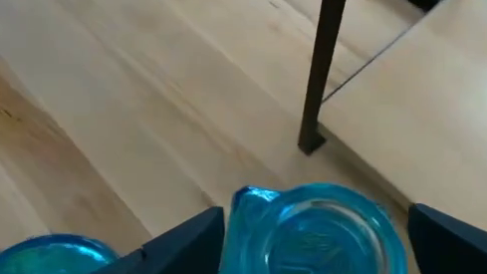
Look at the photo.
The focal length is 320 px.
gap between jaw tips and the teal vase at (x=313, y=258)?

Close to 0.02m.

